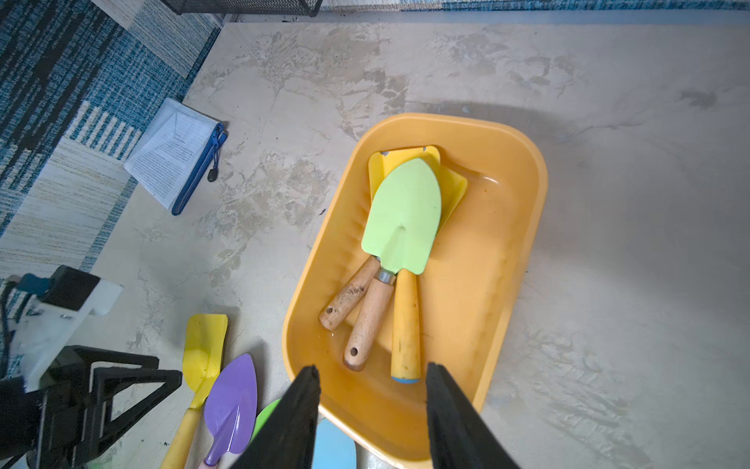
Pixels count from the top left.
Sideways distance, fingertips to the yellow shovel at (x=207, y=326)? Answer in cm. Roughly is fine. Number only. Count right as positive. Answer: -21
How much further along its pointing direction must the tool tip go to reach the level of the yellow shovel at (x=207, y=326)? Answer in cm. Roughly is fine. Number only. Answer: 19
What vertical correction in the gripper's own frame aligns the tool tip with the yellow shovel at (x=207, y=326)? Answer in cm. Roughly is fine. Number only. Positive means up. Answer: -17
